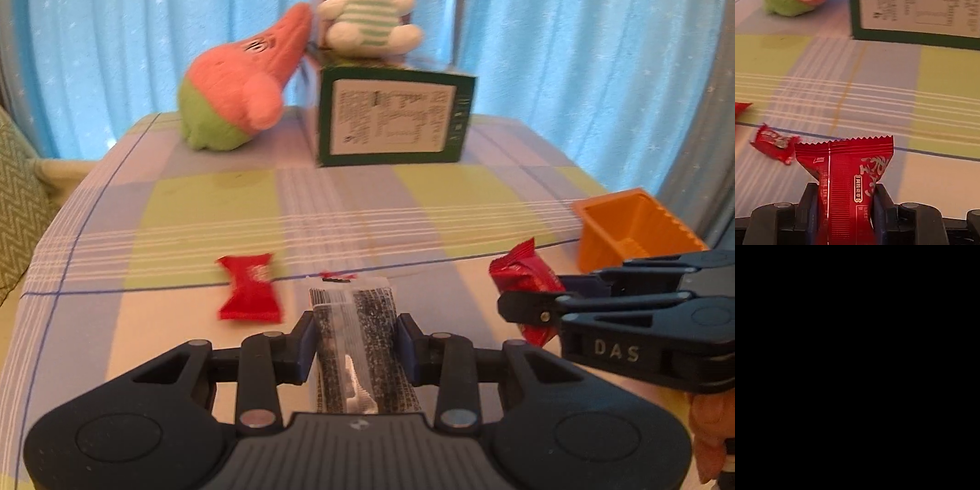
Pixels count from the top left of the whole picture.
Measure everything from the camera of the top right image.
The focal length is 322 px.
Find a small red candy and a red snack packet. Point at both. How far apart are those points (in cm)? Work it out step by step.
Small red candy: pixel (772, 143), depth ≈ 26.6 cm
Red snack packet: pixel (848, 195), depth ≈ 12.7 cm
Offset in the image plane ≈ 6.2 cm
Depth offset = 26.6 - 12.7 = 13.9 cm
Distance = √(offset in the image plane² + depth offset²) = √(6.2² + 13.9²) = 15.2 cm
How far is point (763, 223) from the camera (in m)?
0.082
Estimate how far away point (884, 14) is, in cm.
37.5
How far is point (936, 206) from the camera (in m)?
0.221
